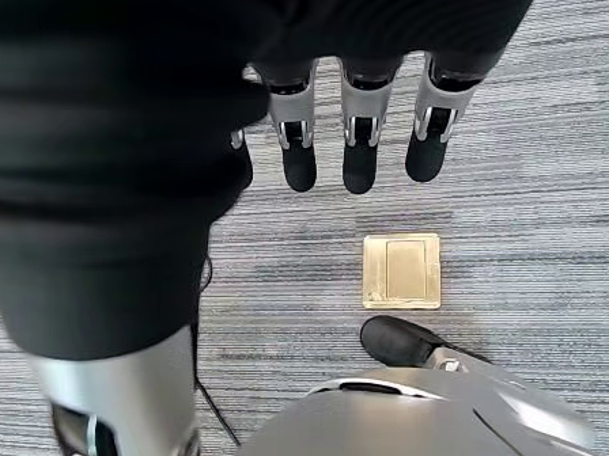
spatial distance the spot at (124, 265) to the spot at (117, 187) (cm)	1.2
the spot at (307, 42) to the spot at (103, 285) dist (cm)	5.8
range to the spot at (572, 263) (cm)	54.1
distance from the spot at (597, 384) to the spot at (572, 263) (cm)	15.5
